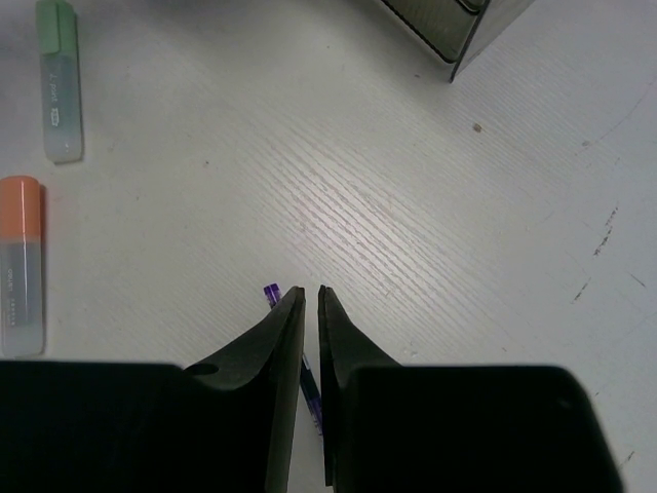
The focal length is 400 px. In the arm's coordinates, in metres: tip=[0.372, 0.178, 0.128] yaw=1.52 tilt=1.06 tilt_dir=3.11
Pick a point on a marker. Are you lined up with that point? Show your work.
Marker: at (24, 336)
Spot straight below the gripper: (324, 308)
Error right in the image ≈ -0.193 m
Error up in the image ≈ -0.019 m
Image right, in the arm's axes = (cos(yaw), sin(yaw)) = (cos(1.52), sin(1.52)) = (0.051, 0.999)
Image up, in the arm's axes = (-sin(yaw), cos(yaw)) = (-0.999, 0.051)
Move = error right × image right + error up × image up = -0.193 × (0.051, 0.999) + (-0.019) × (-0.999, 0.051) = (0.009, -0.194) m
Goal = tip + move = (0.372, 0.178) + (0.009, -0.194) = (0.381, -0.016) m
Distance to move = √(0.009² + (-0.194)²) = 0.194 m
Lined up (within 0.02 m)? 0.194 ≥ 0.02, so no
